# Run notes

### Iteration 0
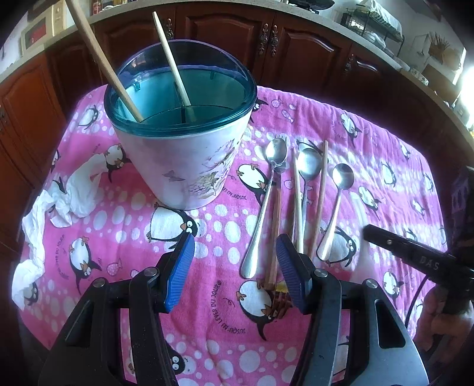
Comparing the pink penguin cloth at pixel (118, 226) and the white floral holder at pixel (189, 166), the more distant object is the pink penguin cloth.
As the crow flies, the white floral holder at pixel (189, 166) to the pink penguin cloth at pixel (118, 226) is 11.5 cm.
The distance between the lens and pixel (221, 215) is 19.2 cm.
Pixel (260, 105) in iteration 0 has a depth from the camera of 26.0 cm.
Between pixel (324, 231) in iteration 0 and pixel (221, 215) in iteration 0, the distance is 12.3 cm.

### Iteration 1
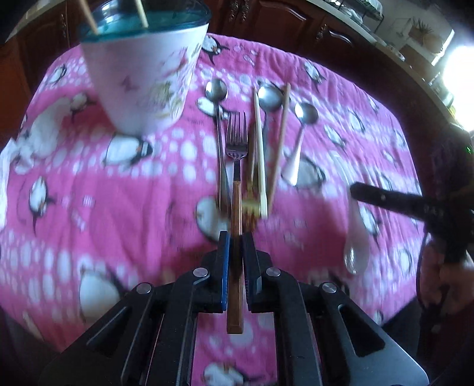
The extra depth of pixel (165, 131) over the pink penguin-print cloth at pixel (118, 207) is 4.7 cm.
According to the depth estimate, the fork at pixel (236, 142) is 18.1 cm from the camera.
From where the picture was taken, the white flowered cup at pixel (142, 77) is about 10.2 cm away.
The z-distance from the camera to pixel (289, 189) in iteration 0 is 22.1 cm.

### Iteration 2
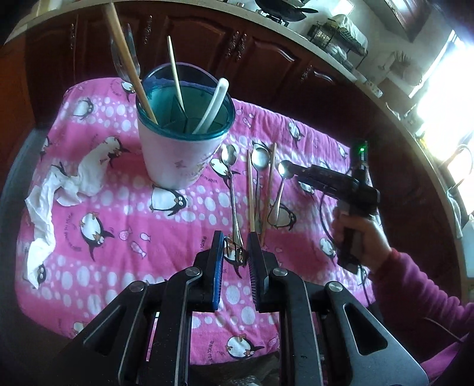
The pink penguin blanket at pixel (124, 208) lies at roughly 20.8 cm from the camera.
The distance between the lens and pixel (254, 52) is 68.8 cm.

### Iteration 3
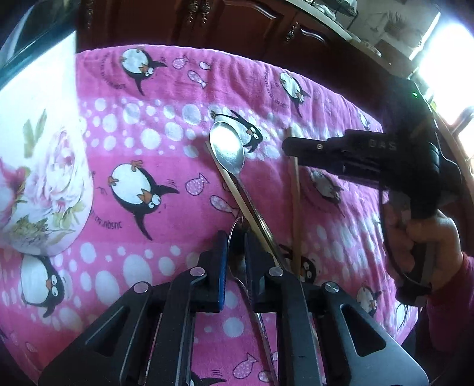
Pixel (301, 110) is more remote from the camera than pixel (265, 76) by 2.9 cm.
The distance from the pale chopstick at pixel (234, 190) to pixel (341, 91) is 101.7 cm.
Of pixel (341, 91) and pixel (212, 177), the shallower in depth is pixel (212, 177).

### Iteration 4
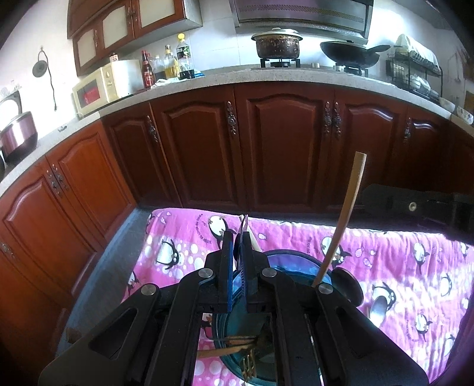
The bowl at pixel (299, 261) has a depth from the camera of 15.0 cm.
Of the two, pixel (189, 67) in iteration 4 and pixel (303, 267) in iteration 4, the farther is pixel (189, 67) in iteration 4.
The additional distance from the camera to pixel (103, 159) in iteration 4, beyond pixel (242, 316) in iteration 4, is 71.9 cm.
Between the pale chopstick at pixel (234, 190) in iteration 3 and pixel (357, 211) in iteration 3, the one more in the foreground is the pale chopstick at pixel (234, 190) in iteration 3.
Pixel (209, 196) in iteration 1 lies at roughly 15.3 cm from the camera.
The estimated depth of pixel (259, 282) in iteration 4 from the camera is 7.5 cm.
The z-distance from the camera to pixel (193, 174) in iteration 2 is 23.7 cm.
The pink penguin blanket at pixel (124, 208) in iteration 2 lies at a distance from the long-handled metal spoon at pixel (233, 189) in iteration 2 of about 17.0 cm.
